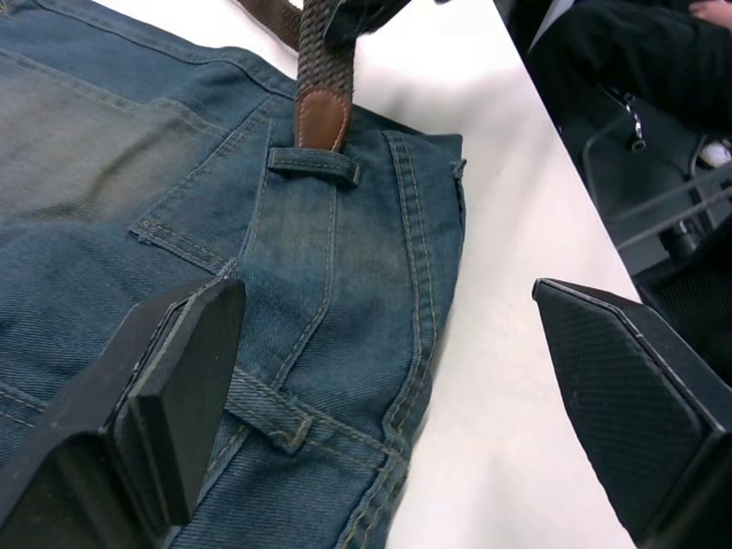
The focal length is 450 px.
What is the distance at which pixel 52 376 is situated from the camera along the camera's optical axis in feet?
0.495

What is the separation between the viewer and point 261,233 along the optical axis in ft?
0.719

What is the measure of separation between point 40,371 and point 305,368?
0.096 m

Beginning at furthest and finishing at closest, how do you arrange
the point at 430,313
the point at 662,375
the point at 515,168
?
1. the point at 515,168
2. the point at 430,313
3. the point at 662,375

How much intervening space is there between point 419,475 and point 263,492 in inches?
2.76

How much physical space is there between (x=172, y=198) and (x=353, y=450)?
0.477ft

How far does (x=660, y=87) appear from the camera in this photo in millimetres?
946

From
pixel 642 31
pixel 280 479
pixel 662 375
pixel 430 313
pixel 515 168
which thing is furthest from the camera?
pixel 642 31

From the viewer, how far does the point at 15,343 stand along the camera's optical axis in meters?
0.153

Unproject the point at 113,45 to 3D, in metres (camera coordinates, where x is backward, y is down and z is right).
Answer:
(-0.280, -0.145, -0.159)

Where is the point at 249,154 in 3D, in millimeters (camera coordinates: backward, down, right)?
(-247, -66, -64)

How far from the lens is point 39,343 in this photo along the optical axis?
155mm

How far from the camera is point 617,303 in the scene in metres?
0.079

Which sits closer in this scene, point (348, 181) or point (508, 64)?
point (348, 181)

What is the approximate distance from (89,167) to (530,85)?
398 mm

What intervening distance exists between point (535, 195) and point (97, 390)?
330 millimetres

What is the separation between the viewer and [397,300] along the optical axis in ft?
0.752

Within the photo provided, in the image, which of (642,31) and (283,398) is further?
(642,31)

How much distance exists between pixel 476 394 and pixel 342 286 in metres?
0.087

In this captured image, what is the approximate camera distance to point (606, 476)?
0.077 metres

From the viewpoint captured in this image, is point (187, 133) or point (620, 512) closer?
point (620, 512)

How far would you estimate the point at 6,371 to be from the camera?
149mm

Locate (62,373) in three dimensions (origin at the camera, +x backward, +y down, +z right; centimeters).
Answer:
(-15.2, 3.4, -10.4)
